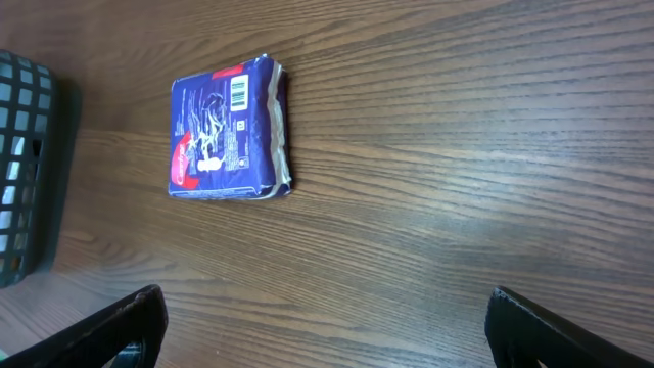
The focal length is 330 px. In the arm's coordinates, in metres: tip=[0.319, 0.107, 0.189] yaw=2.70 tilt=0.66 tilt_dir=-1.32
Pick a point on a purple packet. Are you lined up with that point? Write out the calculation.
Purple packet: pixel (228, 102)
Going straight down, the gripper lands at: (432, 238)
Gap right in the picture ≈ -0.171 m
Gap up in the picture ≈ 0.121 m
Picture right, in the arm's axes = (cos(yaw), sin(yaw)) = (cos(2.70), sin(2.70)) = (-0.904, 0.427)
Picture up, in the arm's axes = (-sin(yaw), cos(yaw)) = (-0.427, -0.904)
Move = gap right × picture right + gap up × picture up = -0.171 × (-0.904, 0.427) + 0.121 × (-0.427, -0.904) = (0.103, -0.182) m
New position = tip + move = (0.319, 0.107) + (0.103, -0.182) = (0.422, -0.075) m
Distance to move = √(0.103² + (-0.182)²) = 0.209 m
Lined up (within 0.02 m)? 0.209 ≥ 0.02, so no
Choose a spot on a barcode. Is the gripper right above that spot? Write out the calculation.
Barcode: pixel (239, 81)
Going straight down, the gripper lands at: (432, 238)
Gap right in the picture ≈ -0.159 m
Gap up in the picture ≈ 0.140 m
Picture right, in the arm's axes = (cos(yaw), sin(yaw)) = (cos(2.70), sin(2.70)) = (-0.904, 0.427)
Picture up, in the arm's axes = (-sin(yaw), cos(yaw)) = (-0.427, -0.904)
Move = gap right × picture right + gap up × picture up = -0.159 × (-0.904, 0.427) + 0.140 × (-0.427, -0.904) = (0.084, -0.194) m
New position = tip + move = (0.319, 0.107) + (0.084, -0.194) = (0.403, -0.087) m
Distance to move = √(0.084² + (-0.194)²) = 0.211 m
Lined up (within 0.02 m)? 0.211 ≥ 0.02, so no
